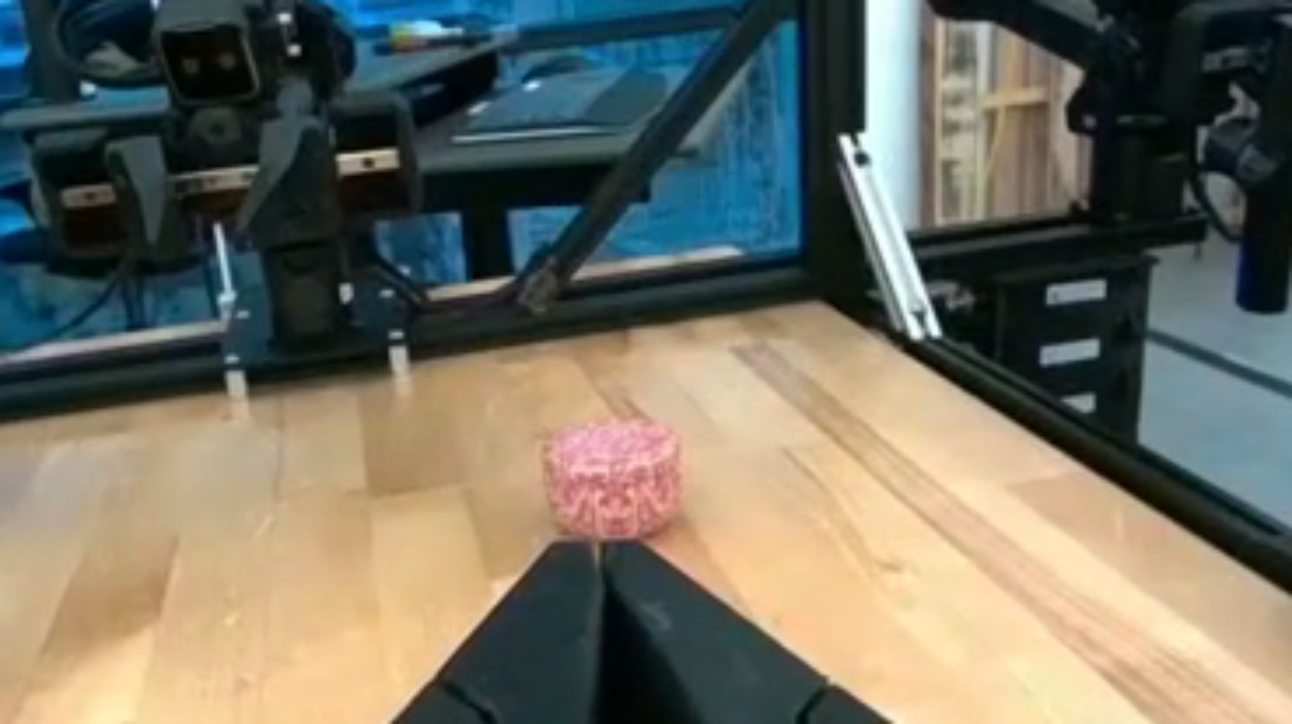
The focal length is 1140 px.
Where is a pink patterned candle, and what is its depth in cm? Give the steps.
Pixel: (607, 463)
Edge pixels: (547, 486), (680, 476)
Size in pixels = √((680 − 547)² + (486 − 476)²) = 133 px
Physical size ≈ 5.8 cm
Distance = focal length × physical size / size in pixels = 1140 × 5.8 / 133 = 49.7 cm
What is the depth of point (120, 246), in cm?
58.2
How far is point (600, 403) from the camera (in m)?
0.67
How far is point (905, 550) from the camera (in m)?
0.48
